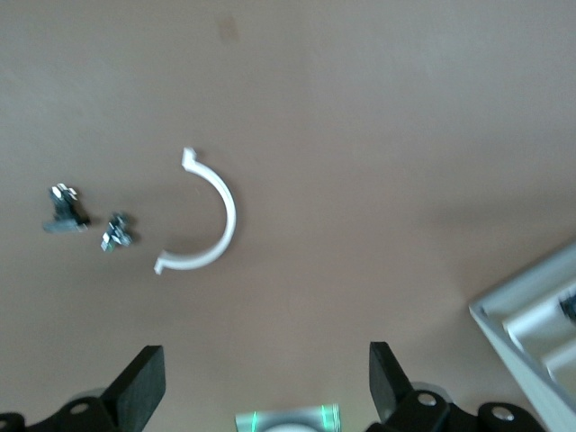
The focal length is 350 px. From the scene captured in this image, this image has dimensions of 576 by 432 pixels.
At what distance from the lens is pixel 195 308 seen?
22.52 inches

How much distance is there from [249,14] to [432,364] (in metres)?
0.627

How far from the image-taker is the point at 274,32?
455 millimetres

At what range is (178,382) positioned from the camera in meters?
0.616

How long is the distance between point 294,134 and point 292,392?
1.486 ft

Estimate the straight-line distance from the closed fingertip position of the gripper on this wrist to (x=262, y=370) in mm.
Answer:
492

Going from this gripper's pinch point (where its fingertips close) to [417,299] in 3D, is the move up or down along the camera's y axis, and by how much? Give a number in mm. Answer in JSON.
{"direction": "down", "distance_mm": 69}

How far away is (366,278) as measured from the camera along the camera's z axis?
1.844 ft

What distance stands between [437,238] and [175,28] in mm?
481

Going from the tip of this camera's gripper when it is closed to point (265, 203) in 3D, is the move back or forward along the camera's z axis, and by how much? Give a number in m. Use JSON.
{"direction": "forward", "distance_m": 0.358}

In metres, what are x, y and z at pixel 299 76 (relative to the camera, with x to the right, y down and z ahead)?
(0.011, -0.195, 0.471)

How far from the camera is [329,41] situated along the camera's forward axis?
0.459 metres

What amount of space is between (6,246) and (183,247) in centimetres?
27.3

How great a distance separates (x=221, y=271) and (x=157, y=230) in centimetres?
11.7

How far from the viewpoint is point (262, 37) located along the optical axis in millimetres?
456

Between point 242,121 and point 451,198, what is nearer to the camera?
point 242,121

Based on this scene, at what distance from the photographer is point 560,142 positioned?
503 mm

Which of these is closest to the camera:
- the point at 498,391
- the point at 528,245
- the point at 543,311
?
the point at 543,311

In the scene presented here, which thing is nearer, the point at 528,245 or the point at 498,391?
the point at 528,245

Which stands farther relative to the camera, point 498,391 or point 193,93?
point 498,391

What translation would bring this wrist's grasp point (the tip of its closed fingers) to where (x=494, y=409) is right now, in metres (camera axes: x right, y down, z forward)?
(0.068, -0.009, -0.067)

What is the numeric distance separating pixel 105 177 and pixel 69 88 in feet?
0.414

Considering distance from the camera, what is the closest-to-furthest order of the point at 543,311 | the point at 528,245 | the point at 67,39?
1. the point at 67,39
2. the point at 543,311
3. the point at 528,245

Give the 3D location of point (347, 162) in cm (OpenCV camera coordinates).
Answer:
(8.3, -8.3, 50.7)

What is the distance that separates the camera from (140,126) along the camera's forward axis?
1.597 ft

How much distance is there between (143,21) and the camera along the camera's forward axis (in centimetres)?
44.8

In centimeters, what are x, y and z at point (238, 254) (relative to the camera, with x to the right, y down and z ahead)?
(-8.1, 5.4, 54.5)
